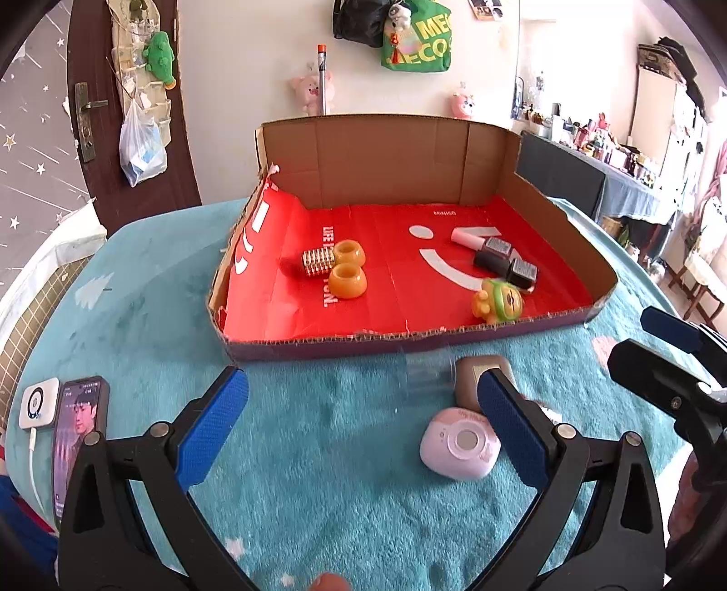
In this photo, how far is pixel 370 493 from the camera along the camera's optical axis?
14.0cm

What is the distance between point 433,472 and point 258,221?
0.293 m

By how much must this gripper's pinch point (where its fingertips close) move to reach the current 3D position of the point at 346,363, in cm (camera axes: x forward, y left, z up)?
(8.1, 1.1, -2.1)

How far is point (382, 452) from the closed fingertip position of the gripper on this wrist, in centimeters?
7.8

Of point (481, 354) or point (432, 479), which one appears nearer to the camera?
point (432, 479)

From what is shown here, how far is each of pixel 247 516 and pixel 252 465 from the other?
37 millimetres

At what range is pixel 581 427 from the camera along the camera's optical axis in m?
0.156

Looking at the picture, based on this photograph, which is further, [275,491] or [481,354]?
[481,354]

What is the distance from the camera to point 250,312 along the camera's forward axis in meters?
0.216

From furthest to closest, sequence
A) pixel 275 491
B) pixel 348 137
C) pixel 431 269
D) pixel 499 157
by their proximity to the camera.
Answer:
1. pixel 499 157
2. pixel 348 137
3. pixel 431 269
4. pixel 275 491

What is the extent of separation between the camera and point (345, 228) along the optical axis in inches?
13.92

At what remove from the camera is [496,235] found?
0.357 meters

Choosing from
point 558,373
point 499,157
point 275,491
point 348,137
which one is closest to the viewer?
point 275,491

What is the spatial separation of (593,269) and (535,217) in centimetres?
11.9

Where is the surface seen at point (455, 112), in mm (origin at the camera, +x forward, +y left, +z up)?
(1144, -476, 897)

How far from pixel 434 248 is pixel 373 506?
274 millimetres

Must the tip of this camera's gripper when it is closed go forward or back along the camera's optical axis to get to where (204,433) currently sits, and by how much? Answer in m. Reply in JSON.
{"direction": "back", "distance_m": 0.060}

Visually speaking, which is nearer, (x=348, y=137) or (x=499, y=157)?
(x=348, y=137)

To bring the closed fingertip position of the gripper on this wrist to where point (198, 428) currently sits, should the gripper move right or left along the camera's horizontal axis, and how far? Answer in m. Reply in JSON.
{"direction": "left", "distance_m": 0.050}

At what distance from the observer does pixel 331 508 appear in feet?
0.431

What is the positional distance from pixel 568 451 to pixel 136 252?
510 millimetres

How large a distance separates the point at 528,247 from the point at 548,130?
1492 millimetres

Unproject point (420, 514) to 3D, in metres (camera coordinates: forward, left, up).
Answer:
(0.128, -0.036, -0.136)

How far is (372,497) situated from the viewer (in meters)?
0.138

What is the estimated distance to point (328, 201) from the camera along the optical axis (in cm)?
38.9

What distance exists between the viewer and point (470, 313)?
0.812 feet

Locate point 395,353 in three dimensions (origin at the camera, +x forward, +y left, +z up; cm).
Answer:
(21.9, -2.7, -4.9)
